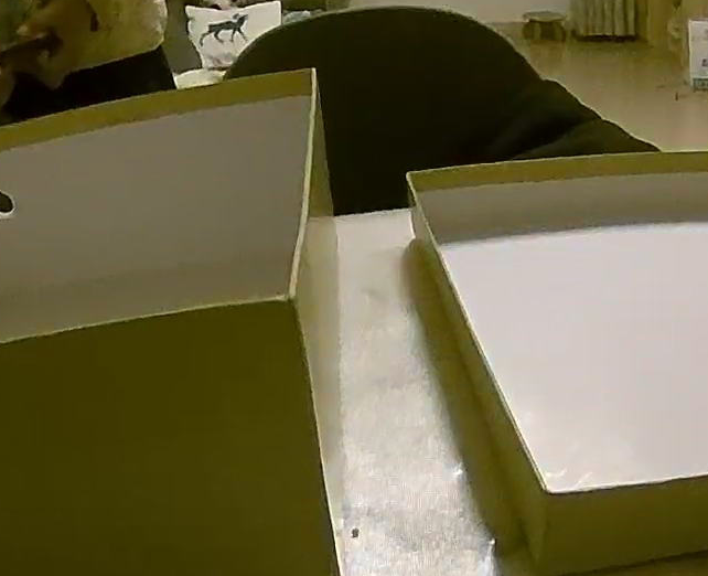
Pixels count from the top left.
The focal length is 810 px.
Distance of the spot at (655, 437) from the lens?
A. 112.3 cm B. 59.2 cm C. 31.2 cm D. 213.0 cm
C
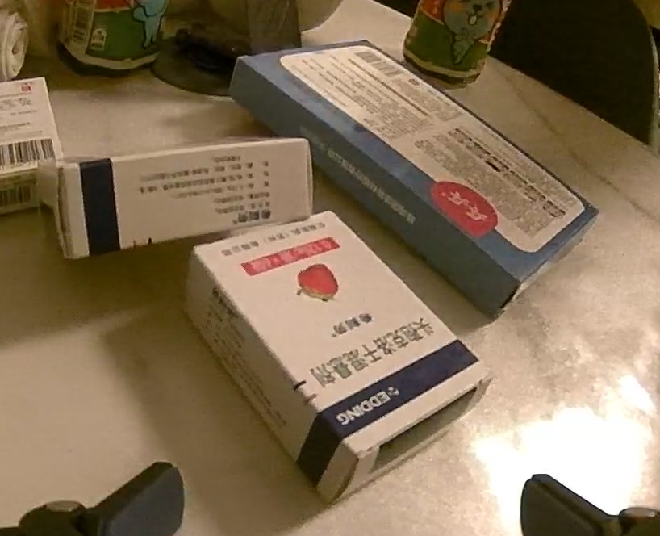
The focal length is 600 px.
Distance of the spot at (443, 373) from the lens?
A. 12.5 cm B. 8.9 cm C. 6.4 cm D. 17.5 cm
D
